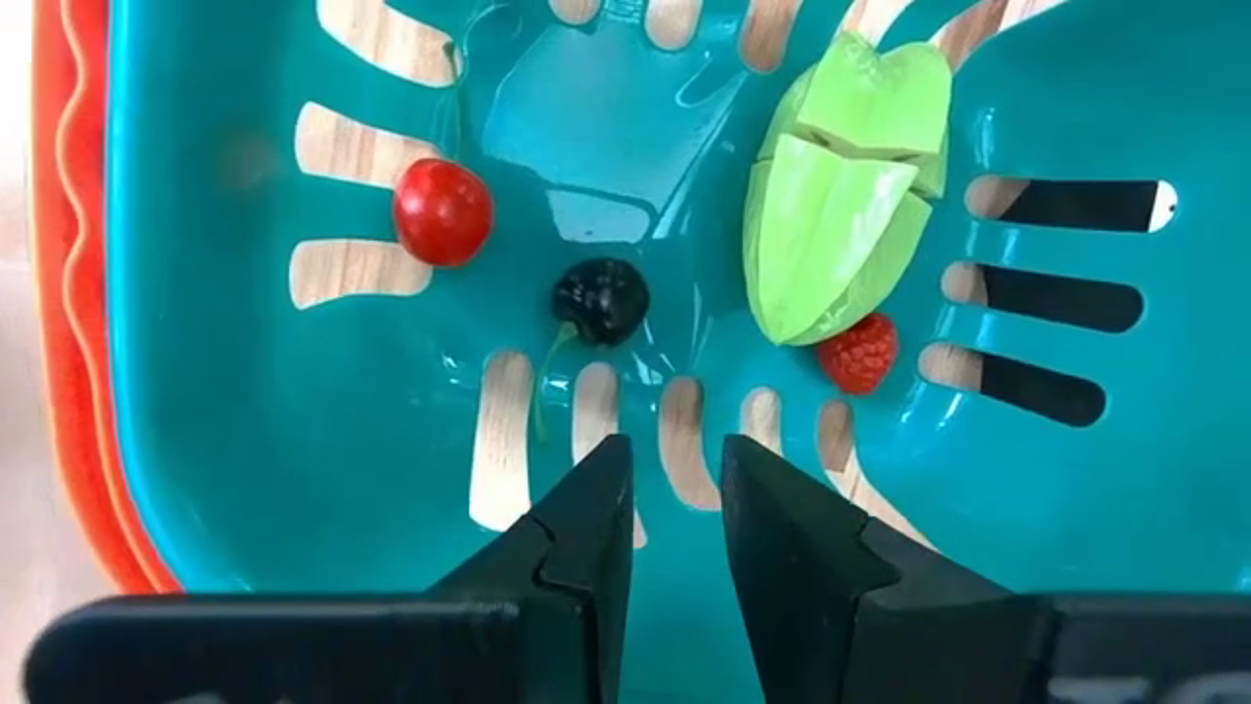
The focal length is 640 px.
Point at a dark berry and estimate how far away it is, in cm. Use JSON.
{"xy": [601, 300], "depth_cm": 16.2}
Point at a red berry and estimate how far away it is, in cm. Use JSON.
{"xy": [857, 352], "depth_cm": 18.1}
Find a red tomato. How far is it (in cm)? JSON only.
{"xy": [440, 208], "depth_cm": 15.0}
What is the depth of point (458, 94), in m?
0.162
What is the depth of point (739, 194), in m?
0.183
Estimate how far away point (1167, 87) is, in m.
0.150
